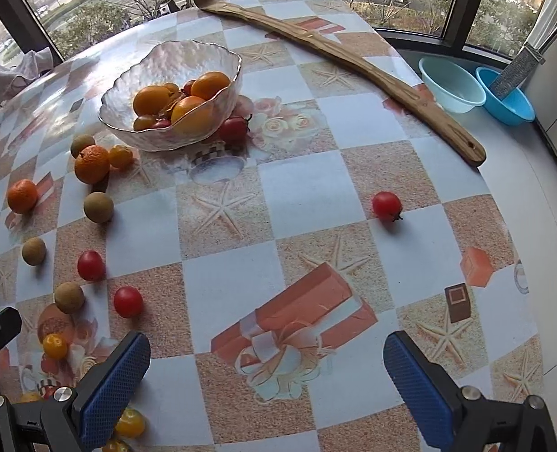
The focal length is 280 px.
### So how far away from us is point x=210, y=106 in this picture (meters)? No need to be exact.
approximately 0.18 m

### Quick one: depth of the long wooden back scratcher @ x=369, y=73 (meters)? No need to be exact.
approximately 0.24 m

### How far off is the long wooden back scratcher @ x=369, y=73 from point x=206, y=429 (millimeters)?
approximately 328 mm

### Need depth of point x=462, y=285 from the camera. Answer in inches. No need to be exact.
approximately 6 in

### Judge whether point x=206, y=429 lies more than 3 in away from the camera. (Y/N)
Y

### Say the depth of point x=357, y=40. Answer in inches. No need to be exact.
approximately 11 in

